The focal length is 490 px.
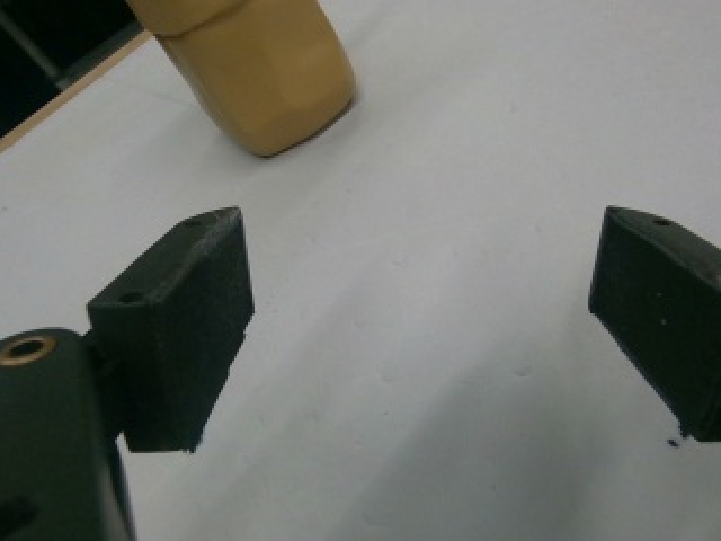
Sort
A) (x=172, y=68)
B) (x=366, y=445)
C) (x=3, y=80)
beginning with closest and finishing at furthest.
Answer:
(x=366, y=445) < (x=172, y=68) < (x=3, y=80)

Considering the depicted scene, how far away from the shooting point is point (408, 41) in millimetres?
243

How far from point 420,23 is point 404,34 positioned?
0.034ft

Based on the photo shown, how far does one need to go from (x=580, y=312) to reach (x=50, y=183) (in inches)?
11.66

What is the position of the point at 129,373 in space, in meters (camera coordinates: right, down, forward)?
(-0.035, 0.015, 0.076)

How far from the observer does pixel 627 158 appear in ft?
0.49

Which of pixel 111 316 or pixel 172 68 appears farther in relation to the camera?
pixel 172 68

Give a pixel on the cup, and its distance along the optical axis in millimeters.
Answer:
(257, 71), 195 millimeters

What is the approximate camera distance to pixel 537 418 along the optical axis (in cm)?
11.5

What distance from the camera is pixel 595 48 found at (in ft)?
0.61

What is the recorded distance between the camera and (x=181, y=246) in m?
0.09

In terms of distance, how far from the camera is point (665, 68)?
166 millimetres

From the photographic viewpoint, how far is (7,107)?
139.7cm

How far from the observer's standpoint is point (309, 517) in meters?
0.12

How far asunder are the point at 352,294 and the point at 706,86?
13.7cm

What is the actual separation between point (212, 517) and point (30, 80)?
1652 millimetres

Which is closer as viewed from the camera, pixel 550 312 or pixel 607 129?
pixel 550 312

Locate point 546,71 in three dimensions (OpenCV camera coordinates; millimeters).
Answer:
(74, -80, 189)
